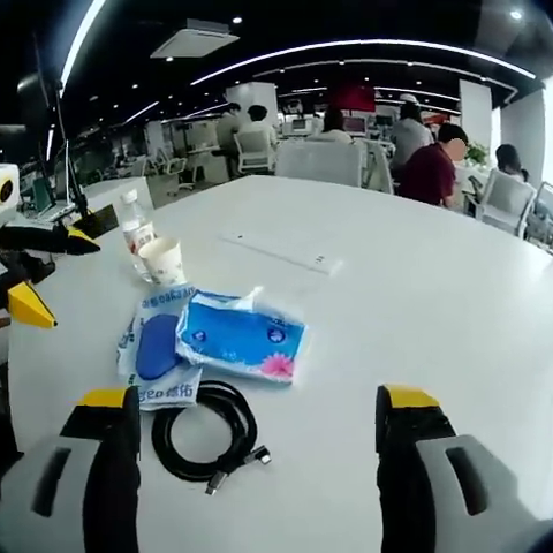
How wide should I open the fingers to get around the blue tissue pack @ (235, 334)?
=> 9.2 centimeters
What depth would a depth sensor at the camera report for the paper cup?
=> 40.2 centimeters
Can u tell how long the blue tissue pack @ (235, 334) is
=> 14.0 centimeters
